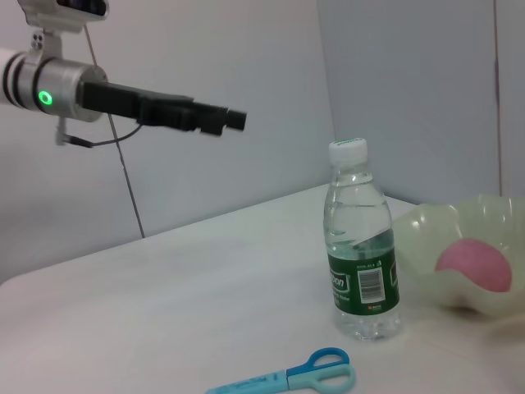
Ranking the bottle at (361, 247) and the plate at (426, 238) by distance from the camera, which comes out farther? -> The plate, it's more distant.
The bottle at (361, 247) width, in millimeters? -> I'd put it at 59 mm.
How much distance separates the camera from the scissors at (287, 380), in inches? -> It's about 15.9 in away.
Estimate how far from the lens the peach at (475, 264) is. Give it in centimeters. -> 44.5 cm or so.
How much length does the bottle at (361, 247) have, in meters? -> I'd put the bottle at (361, 247) at 0.180 m.
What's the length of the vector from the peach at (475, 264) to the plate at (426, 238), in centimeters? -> Somewhere around 12.2 cm.
